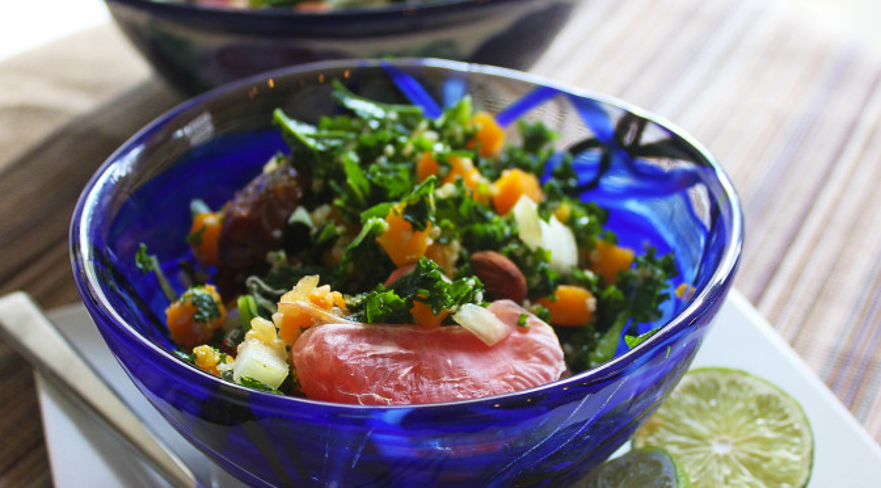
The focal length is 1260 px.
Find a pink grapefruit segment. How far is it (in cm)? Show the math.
Position in the image: (425, 361)
Opposite edges: (296, 366), (561, 353)
Apparent span = sqrt((561 - 296)^2 + (366 - 353)^2) = 265 px
Real span: about 6.0 cm
Depth = focal length * real span / apparent span = 1260 * 6.0 / 265 = 28.5 cm
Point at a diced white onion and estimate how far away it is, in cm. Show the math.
Position in the image: (546, 235)
Opposite edges: (515, 203), (576, 265)
Apparent span = sqrt((576 - 515)^2 + (265 - 203)^2) = 87 px
Real span: about 2.4 cm
Depth = focal length * real span / apparent span = 1260 * 2.4 / 87 = 34.8 cm
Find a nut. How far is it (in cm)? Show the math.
Position in the image: (498, 276)
Opposite edges: (473, 253), (525, 299)
Apparent span = sqrt((525 - 473)^2 + (299 - 253)^2) = 69 px
Real span: about 1.8 cm
Depth = focal length * real span / apparent span = 1260 * 1.8 / 69 = 32.9 cm
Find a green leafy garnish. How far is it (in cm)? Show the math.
Position in the image: (416, 291)
Opposite edges: (350, 308), (480, 282)
Apparent span = sqrt((480 - 350)^2 + (308 - 282)^2) = 133 px
Real span: about 3.2 cm
Depth = focal length * real span / apparent span = 1260 * 3.2 / 133 = 30.3 cm
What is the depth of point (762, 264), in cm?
43.0
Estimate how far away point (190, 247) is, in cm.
37.1
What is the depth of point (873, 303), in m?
0.41
